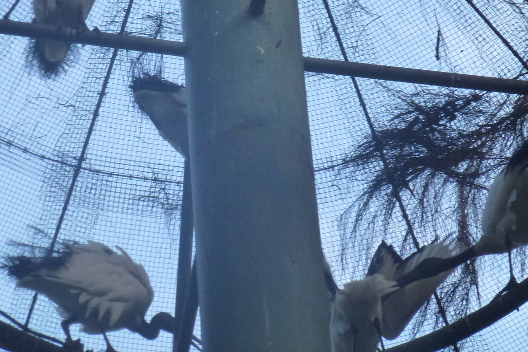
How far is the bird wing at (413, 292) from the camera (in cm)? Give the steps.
Edge pixels: (455, 244), (381, 334)
Actual size ~ 29.4 cm
Size in pixels = sqrt((455 - 381)**2 + (334 - 244)**2) = 117 px
Focal length ~ 4370 px
Distance from the camera = focal length * actual size / size in pixels = 4370 * 29.4 / 117 = 1098.1 cm
